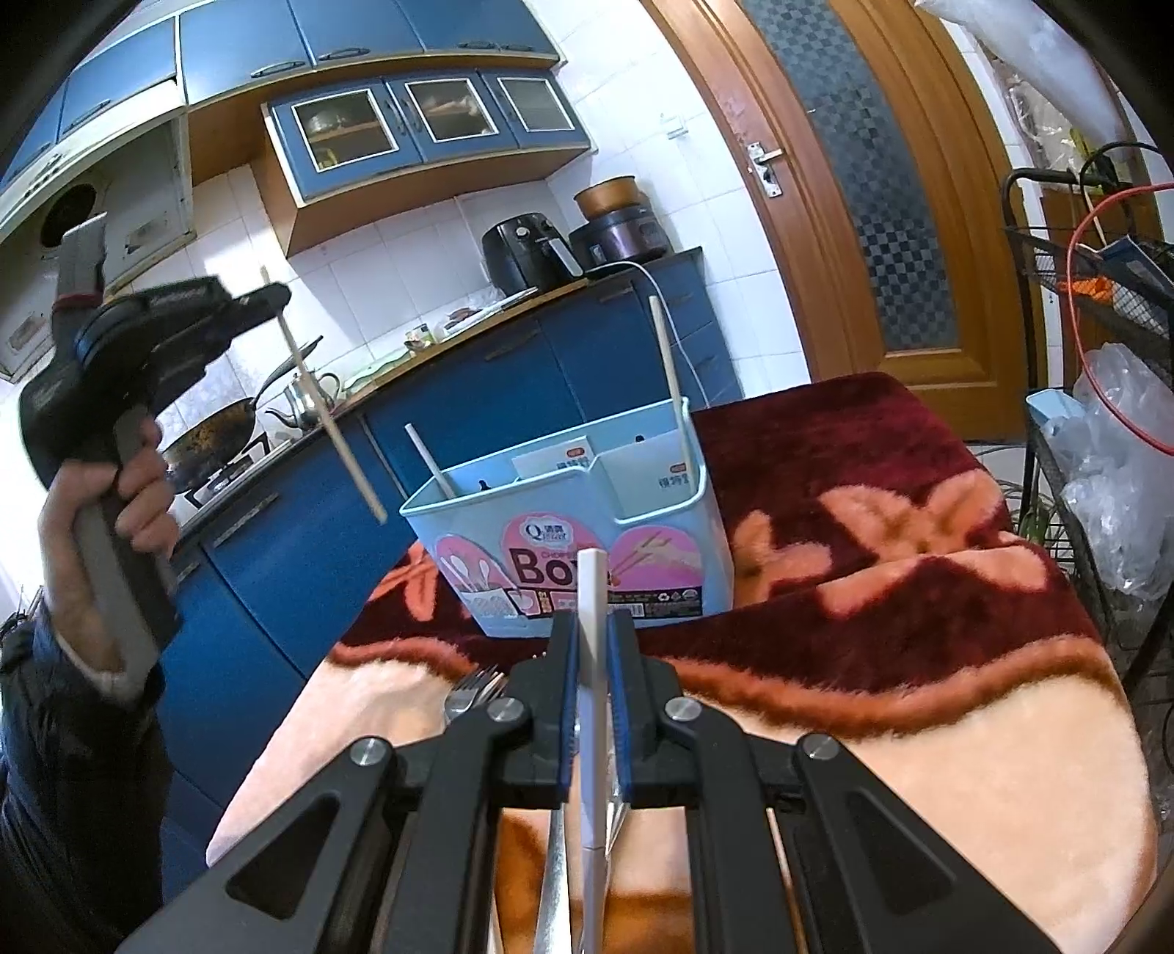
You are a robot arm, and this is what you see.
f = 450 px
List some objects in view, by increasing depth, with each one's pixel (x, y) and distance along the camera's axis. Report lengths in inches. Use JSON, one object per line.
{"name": "light blue plastic box", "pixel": [507, 544], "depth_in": 10.2}
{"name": "silver fork", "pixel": [481, 686], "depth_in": 10.4}
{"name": "silver kettle", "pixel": [303, 416], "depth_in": 39.5}
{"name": "black air fryer", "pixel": [522, 252], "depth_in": 44.9}
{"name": "brown bowl", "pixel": [597, 200], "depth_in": 48.7}
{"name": "dark rice cooker", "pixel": [633, 232], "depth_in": 49.6}

